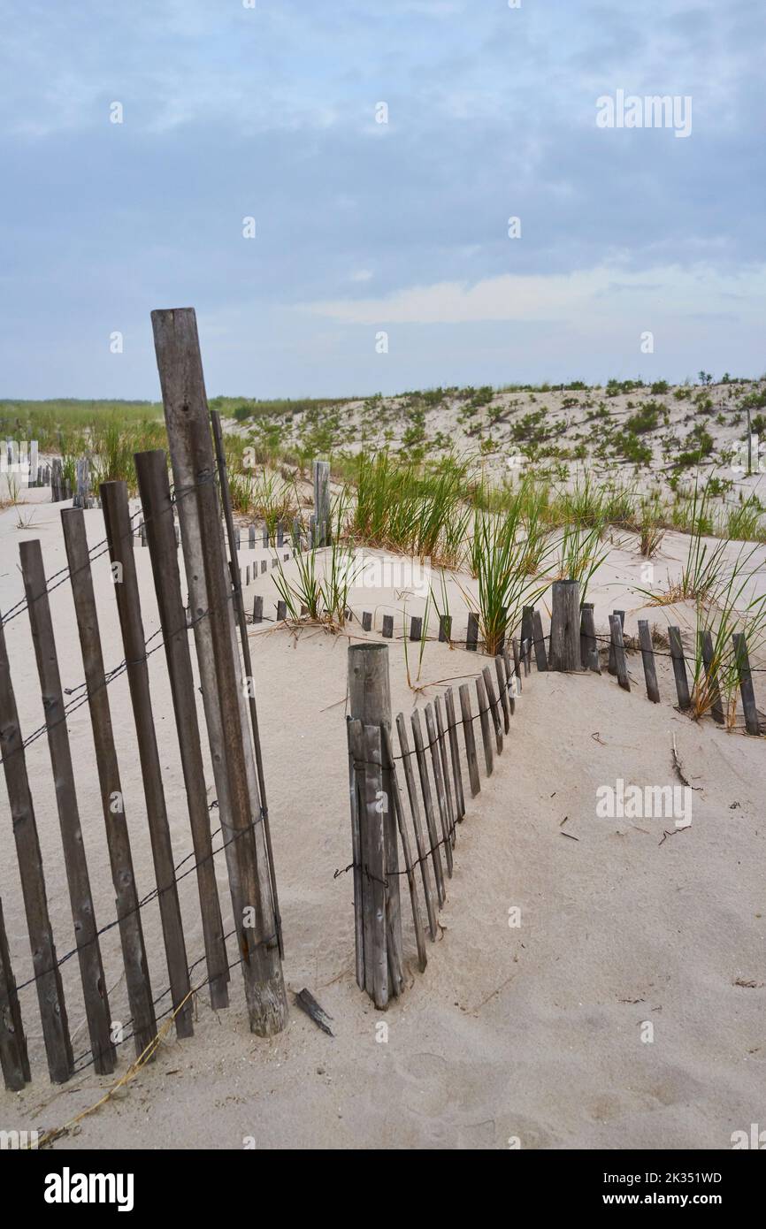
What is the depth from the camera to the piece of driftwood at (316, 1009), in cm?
260.9
